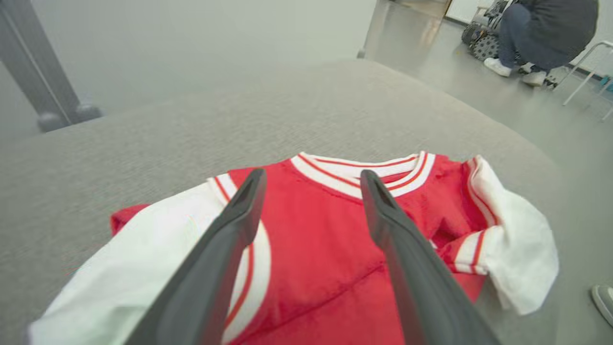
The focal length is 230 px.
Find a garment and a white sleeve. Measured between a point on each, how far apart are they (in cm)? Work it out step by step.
Garment: at (516, 40), depth ≈ 182.6 cm
White sleeve: at (163, 226), depth ≈ 14.8 cm
Gap across the image ≈ 208.8 cm
Depth gap = 182.6 − 14.8 = 167.8 cm
Distance = √(gap across the image² + depth gap²) = √(208.8² + 167.8²) = 267.9 cm
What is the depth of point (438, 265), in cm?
6.3
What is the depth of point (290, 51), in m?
0.759
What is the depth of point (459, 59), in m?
2.290
